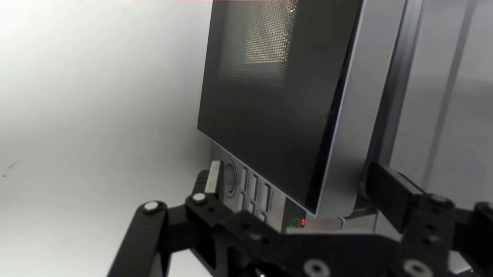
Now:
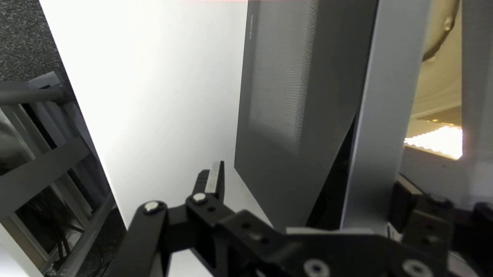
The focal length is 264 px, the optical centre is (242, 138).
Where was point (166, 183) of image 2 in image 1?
[33, 109]
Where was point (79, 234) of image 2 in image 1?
out of view
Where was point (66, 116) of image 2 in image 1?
out of view
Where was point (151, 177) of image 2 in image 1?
[12, 93]
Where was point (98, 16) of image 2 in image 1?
out of view
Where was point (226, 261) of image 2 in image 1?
on the gripper
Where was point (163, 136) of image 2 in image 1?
[45, 48]
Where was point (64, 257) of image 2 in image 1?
out of view
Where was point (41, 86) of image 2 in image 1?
out of view
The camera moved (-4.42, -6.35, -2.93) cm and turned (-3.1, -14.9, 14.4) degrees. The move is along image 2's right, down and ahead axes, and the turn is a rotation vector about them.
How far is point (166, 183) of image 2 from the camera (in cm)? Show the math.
In image 1: (33, 109)
Lens distortion: small
Corrected for the turn = (33, 109) rotated by (3.1, 14.9, -14.4) degrees = (124, 137)
Shift in y = 137 − 183 = -46 px
Pixels from centre = 137 − 138 = -1 px
Depth = (focal length × move down − pixels from centre × move ahead) ÷ shift = (264 × (-6.35) − (-1) × (-2.93)) ÷ (-46) = (-1676.4 − 2.93) ÷ (-46) = -1679.33 ÷ (-46) = 36.5 cm
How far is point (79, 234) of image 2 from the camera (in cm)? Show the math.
In image 1: out of view, so can't triangulate
Depth by eye ≈ 92.9 cm
